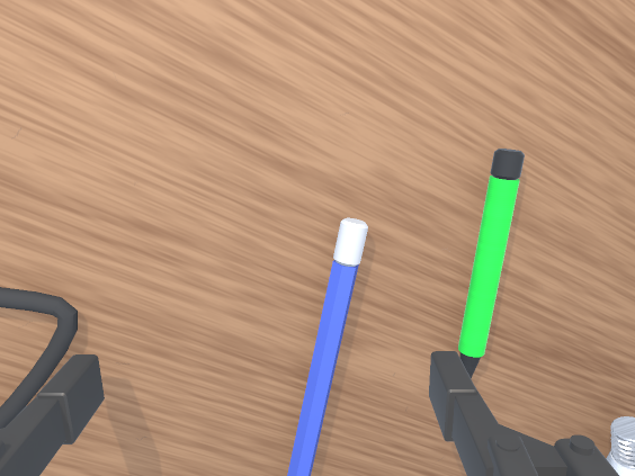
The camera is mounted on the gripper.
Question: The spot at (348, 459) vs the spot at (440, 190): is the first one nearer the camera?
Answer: no

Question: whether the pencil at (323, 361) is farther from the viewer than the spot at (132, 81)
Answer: yes

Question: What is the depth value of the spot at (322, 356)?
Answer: ~16.4 centimeters

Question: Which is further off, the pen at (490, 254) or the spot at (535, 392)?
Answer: the spot at (535, 392)

